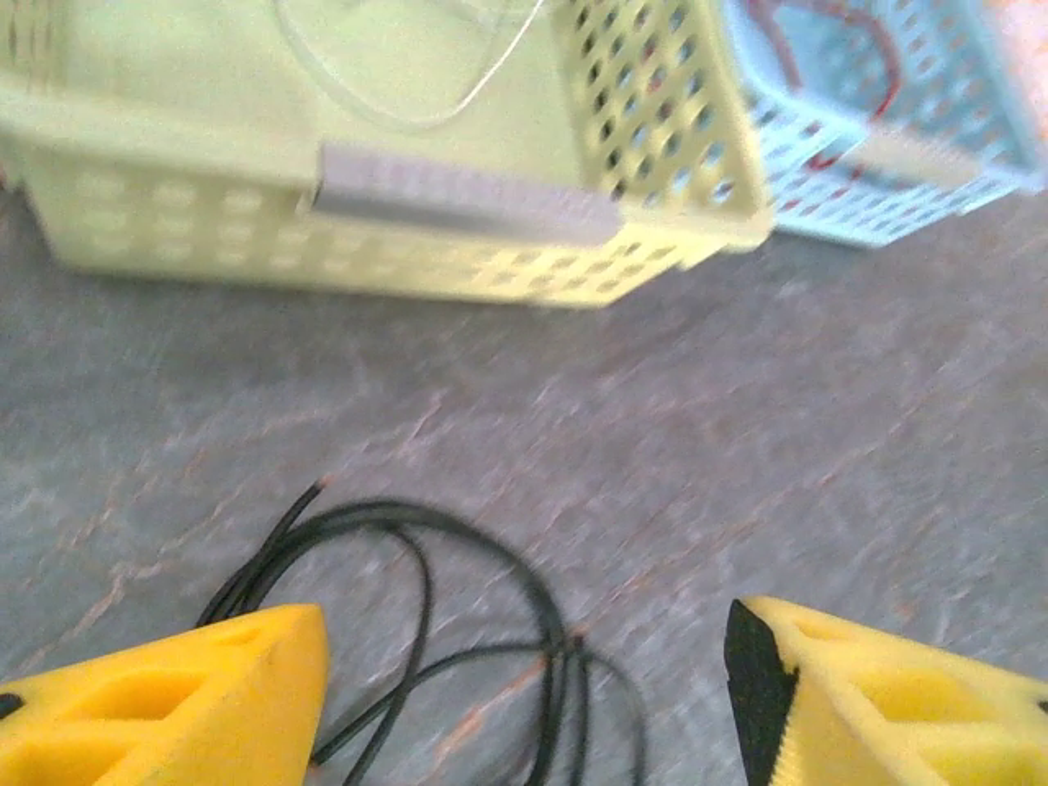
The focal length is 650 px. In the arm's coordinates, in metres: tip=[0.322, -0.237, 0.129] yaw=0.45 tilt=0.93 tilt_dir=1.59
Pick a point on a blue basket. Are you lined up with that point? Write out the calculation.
Blue basket: at (952, 172)
Going straight down, the gripper lands at: (338, 636)
Error right in the image ≈ 0.222 m
Error up in the image ≈ 0.184 m
Image right, in the arm's axes = (cos(yaw), sin(yaw)) = (cos(0.45), sin(0.45)) = (0.900, 0.435)
Image up, in the arm's axes = (-sin(yaw), cos(yaw)) = (-0.435, 0.900)
Move = error right × image right + error up × image up = 0.222 × (0.900, 0.435) + 0.184 × (-0.435, 0.900) = (0.120, 0.262) m
Target = tip + move = (0.322, -0.237) + (0.120, 0.262) = (0.442, 0.025) m
Distance to move = √(0.120² + 0.262²) = 0.288 m
Lined up (within 0.02 m)? 0.288 ≥ 0.02, so no
